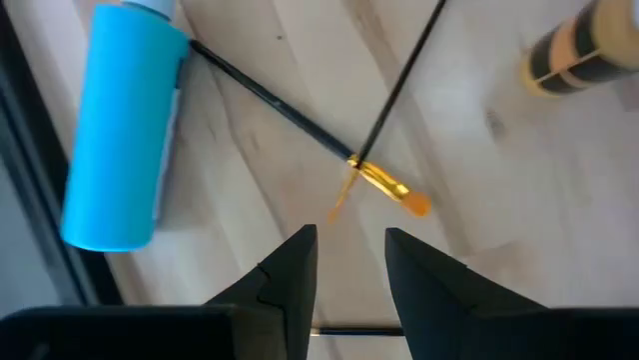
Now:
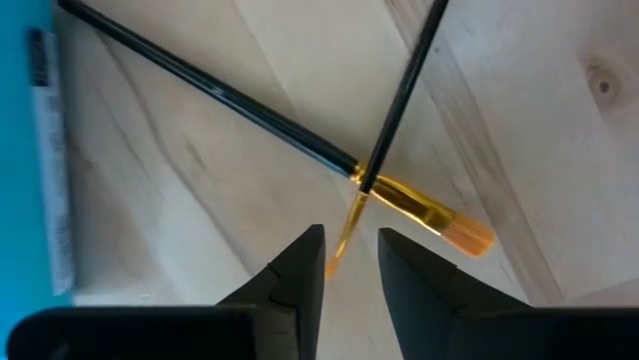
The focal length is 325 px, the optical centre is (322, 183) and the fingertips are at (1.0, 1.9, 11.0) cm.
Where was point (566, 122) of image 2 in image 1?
[474, 142]
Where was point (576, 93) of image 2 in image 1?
[480, 126]
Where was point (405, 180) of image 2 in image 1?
[381, 167]
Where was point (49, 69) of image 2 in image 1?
[180, 80]
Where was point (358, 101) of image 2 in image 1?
[358, 117]
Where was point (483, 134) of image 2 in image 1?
[429, 145]
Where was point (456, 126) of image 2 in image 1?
[414, 140]
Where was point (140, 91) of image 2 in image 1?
[226, 99]
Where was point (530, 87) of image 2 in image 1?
[456, 121]
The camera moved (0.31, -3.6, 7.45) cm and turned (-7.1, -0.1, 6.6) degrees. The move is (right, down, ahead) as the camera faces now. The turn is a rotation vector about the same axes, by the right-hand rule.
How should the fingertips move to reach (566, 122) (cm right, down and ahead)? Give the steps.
Same point in image 1: (474, 142)
Lens distortion: small
Without the rotation = (474, 142) rotated by (7.1, 0.1, -6.6) degrees = (471, 82)
Parallax in x = 471 - 566 = -95 px
Pixels from centre = 471 - 322 = 149 px
Depth = (focal length * move right - pixels from centre * move ahead) / parallax = (325 * 0.31 - 149 * 7.45) / (-95) = (100.75 - 1110.05) / (-95) = -1009.3 / (-95) = 10.6 cm
Right of the camera = (x - centre x) * depth / focal length = (566 - 322) * 10.6 / 325 = 8.0 cm
Down from the camera = (y - centre y) * depth / focal length = (122 - 183) * 10.6 / 325 = -2.0 cm
From the fingertips = (right, down, depth) - fingertips = (8.0, -2.0, 10.6) - (1.0, 1.9, 11.0) = (7.0, -3.9, -0.4) cm
If I closed now, would that point be between the fingertips? no
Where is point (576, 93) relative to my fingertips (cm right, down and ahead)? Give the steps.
Same point in image 1: (480, 126)
Lens distortion: small
Without the rotation = (480, 126) rotated by (7.1, 0.1, -6.6) degrees = (476, 65)
Parallax in x = 476 - 576 = -100 px
Pixels from centre = 476 - 322 = 154 px
Depth = (focal length * move right - pixels from centre * move ahead) / parallax = (325 * 0.31 - 154 * 7.45) / (-100) = (100.75 - 1147.3) / (-100) = -1046.55 / (-100) = 10.5 cm
Right of the camera = (x - centre x) * depth / focal length = (576 - 322) * 10.5 / 325 = 8.2 cm
Down from the camera = (y - centre y) * depth / focal length = (93 - 183) * 10.5 / 325 = -2.9 cm
From the fingertips = (right, down, depth) - fingertips = (8.2, -2.9, 10.5) - (1.0, 1.9, 11.0) = (7.2, -4.8, -0.5) cm
If I closed now, would that point be between the fingertips? no
